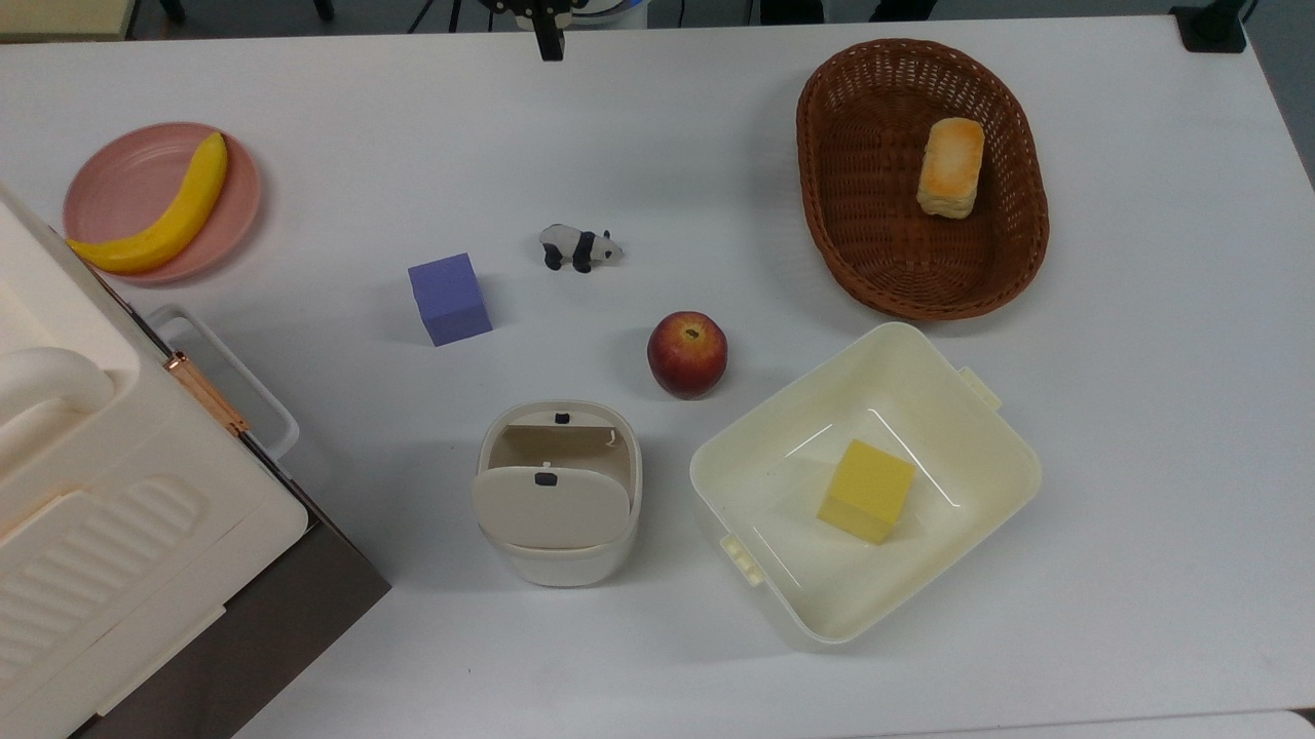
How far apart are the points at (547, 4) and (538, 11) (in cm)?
2.2
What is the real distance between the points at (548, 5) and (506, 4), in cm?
2.9
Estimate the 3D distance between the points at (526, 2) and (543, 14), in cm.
1.4
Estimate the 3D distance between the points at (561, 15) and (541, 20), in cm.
1.4
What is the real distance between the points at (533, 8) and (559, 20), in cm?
2.0
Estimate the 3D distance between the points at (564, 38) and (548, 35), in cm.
1.2
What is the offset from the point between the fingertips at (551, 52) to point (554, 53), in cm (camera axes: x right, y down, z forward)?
0.4, 0.5, -1.3
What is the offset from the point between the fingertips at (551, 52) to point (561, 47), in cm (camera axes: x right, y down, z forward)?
0.9, 0.1, -1.2
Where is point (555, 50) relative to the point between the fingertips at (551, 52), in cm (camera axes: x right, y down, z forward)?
0.5, 0.4, -1.5
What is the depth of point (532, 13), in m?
0.607
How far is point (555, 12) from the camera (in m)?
0.605
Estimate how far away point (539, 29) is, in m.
0.619
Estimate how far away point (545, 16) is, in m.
0.609
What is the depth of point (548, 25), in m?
0.615
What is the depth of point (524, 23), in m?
0.619
